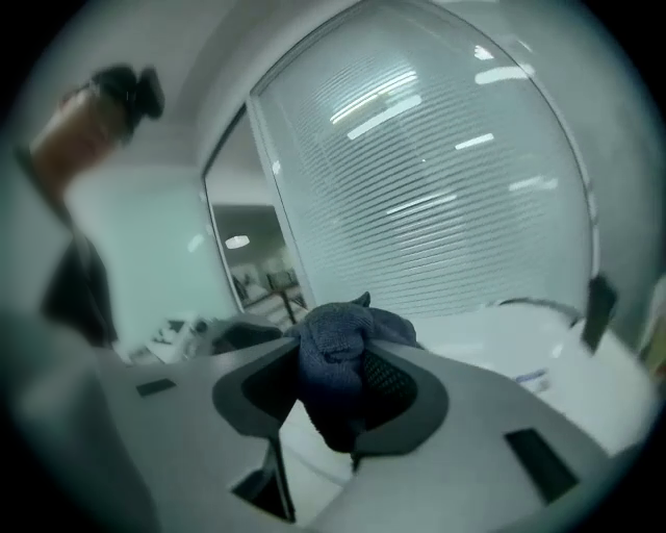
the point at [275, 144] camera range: 65.1 centimeters
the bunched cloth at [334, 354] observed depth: 8.1 centimeters
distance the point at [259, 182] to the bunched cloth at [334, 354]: 233.6 centimeters
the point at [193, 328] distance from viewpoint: 16.7 centimeters
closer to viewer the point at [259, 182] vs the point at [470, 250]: The point at [470, 250]
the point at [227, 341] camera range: 19.6 centimeters
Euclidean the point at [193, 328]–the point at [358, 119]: 72.9 centimeters
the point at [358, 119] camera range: 44.6 centimeters
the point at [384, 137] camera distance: 42.5 centimeters
